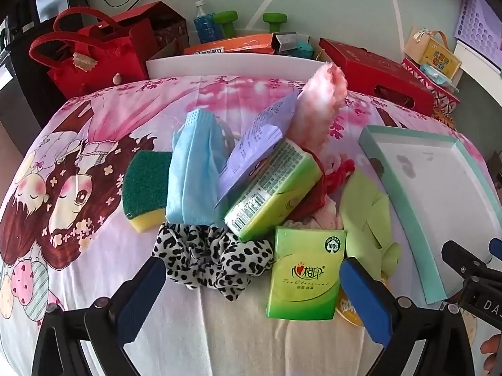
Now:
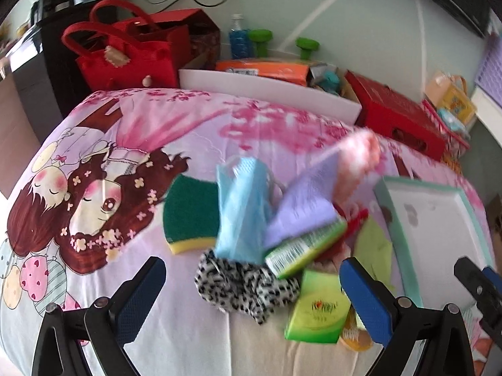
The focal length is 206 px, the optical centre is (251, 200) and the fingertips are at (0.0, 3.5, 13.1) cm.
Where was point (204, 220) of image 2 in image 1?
[163, 190]
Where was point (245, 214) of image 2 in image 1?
[191, 167]
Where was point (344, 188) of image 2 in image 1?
[315, 132]
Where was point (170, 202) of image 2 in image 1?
[129, 178]
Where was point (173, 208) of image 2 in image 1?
[132, 184]
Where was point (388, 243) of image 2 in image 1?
[383, 195]
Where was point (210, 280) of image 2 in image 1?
[169, 252]
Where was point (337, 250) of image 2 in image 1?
[318, 204]
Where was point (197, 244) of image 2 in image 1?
[158, 216]
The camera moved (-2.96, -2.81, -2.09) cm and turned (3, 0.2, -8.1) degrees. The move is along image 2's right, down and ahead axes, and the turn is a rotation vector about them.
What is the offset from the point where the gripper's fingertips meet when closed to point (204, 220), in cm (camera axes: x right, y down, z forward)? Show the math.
Match in image 1: (163, 190)
Lens distortion: too large to triangulate
Estimated depth ≈ 17.6 cm
Right of the camera = (x − centre x) × depth ÷ focal length = (204 − 251) × 17.6 ÷ 206 = -4.0 cm
Down from the camera = (y − centre y) × depth ÷ focal length = (220 − 200) × 17.6 ÷ 206 = 1.7 cm
Offset = (right, down, depth) − fingertips = (-4.0, 1.7, 17.6) − (0.0, 3.5, 13.1) = (-4.0, -1.8, 4.5) cm
Would the fingertips close on that exact spot? no
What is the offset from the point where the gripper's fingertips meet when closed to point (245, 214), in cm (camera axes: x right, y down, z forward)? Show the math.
Match in image 1: (191, 167)
Lens distortion: small
Without the rotation = (191, 167) rotated by (-3, -0.2, 8.1) degrees = (195, 170)
Shift in x = 195 − 245 = -50 px
Pixels from centre = 195 − 251 = -56 px
Depth = (focal length × move right − pixels from centre × move ahead) ÷ shift = (206 × (-2.96) − (-56) × (-2.09)) ÷ (-50) = (-609.76 − 117.04) ÷ (-50) = -726.8 ÷ (-50) = 14.5 cm
Right of the camera = (x − centre x) × depth ÷ focal length = (245 − 251) × 14.5 ÷ 206 = -0.4 cm
Down from the camera = (y − centre y) × depth ÷ focal length = (214 − 200) × 14.5 ÷ 206 = 1.0 cm
Offset = (right, down, depth) − fingertips = (-0.4, 1.0, 14.5) − (0.0, 3.5, 13.1) = (-0.4, -2.5, 1.4) cm
Would the fingertips close on that exact spot? no
